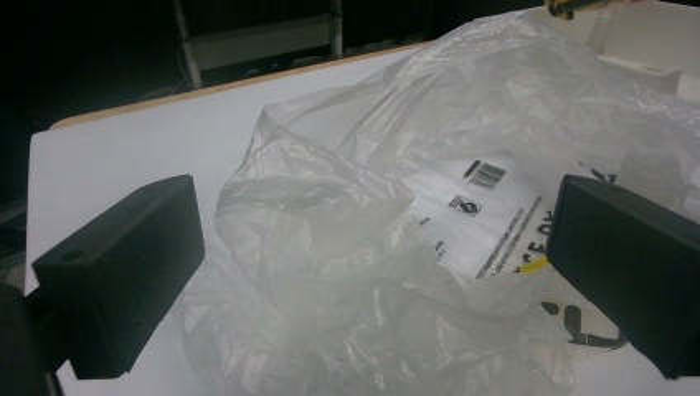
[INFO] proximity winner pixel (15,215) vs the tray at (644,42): the tray at (644,42)
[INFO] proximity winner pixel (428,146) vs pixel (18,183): pixel (428,146)
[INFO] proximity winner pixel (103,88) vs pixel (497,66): pixel (497,66)
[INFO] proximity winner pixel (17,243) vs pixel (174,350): pixel (174,350)
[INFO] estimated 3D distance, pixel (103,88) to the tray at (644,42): 179.4 cm
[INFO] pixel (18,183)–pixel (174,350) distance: 149.0 cm
